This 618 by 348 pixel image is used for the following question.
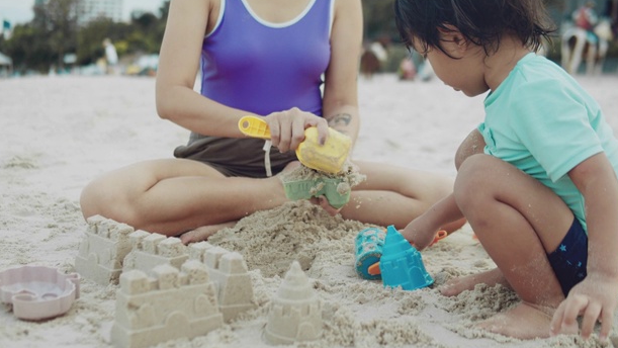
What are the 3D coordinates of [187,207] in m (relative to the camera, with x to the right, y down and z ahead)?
(-0.44, 0.12, 2.36)

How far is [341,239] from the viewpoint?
2.32 meters

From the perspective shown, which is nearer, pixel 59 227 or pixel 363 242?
pixel 363 242

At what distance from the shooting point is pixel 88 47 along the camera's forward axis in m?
29.3

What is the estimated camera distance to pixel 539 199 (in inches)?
61.3

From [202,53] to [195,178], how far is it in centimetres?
54

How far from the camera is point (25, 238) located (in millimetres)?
2277

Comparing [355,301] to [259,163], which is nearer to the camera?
[355,301]

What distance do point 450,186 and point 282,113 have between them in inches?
38.2

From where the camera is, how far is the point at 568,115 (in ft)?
4.77

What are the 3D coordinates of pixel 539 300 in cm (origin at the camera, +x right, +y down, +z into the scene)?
(57, 31, 160)

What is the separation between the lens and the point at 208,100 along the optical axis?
233 cm

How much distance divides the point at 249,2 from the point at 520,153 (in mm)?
1337

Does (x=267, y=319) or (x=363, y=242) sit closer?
(x=267, y=319)

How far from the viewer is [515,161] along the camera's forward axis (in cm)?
163

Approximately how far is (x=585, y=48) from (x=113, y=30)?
28.0 meters

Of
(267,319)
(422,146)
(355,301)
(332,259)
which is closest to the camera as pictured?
(267,319)

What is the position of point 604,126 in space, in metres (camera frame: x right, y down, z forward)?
(0.73, -0.12, 1.62)

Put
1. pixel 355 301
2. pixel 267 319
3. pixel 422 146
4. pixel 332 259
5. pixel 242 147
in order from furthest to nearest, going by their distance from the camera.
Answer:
1. pixel 422 146
2. pixel 242 147
3. pixel 332 259
4. pixel 355 301
5. pixel 267 319

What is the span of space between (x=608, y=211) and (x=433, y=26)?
643 millimetres

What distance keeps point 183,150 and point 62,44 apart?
2719 cm

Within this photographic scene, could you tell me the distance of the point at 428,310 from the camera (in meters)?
1.71

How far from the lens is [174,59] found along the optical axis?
239 cm
